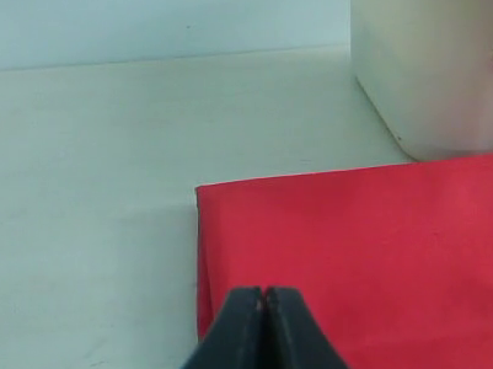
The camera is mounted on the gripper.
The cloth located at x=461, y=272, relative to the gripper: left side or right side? I'm going with right.
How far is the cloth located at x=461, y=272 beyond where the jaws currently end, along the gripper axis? That'd be 0.22 m.
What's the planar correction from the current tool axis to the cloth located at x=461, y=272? It's 0.12 m to the right and 0.11 m down.
